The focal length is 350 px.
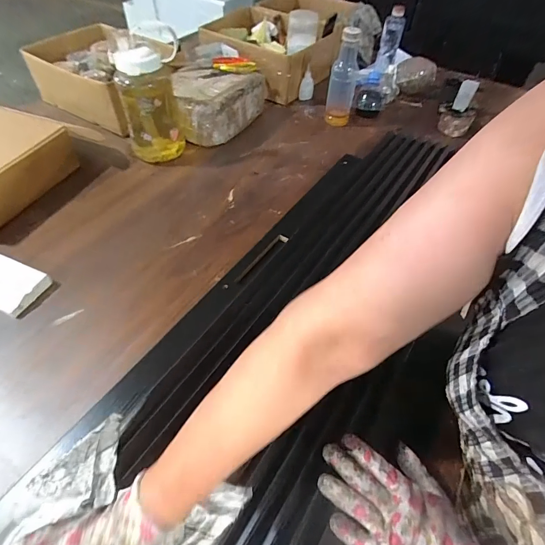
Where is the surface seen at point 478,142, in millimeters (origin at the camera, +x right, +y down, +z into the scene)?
(131, -82, 223)

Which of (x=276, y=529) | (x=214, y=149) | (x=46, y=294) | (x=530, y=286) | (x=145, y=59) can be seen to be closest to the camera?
(x=530, y=286)

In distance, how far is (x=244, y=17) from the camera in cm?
93.7

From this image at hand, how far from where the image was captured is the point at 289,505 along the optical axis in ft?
1.120

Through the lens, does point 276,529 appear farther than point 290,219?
No

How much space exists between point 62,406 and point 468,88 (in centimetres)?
95.2

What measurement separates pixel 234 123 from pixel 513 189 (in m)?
0.694

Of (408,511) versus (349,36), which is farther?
(349,36)

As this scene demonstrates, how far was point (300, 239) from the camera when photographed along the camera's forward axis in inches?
22.76

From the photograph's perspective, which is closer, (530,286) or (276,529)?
(530,286)

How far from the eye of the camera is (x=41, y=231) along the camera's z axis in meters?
0.614

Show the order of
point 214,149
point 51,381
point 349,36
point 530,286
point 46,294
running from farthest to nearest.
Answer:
point 214,149 > point 349,36 > point 46,294 > point 51,381 > point 530,286

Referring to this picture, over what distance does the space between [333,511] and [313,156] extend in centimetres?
66.8

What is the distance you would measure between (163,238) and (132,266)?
7.4 cm

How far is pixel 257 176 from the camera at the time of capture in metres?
0.749

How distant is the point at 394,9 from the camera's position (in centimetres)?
85.4

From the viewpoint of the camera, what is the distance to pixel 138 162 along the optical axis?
76.6cm

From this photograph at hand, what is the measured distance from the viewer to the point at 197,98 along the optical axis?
0.745 metres

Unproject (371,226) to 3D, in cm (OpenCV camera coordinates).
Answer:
(17.0, -7.9, 60.3)

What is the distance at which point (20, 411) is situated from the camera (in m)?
0.439

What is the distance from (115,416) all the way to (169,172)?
516mm

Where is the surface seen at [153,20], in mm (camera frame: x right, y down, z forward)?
(-772, -1636, 2277)

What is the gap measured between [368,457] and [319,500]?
0.063 meters
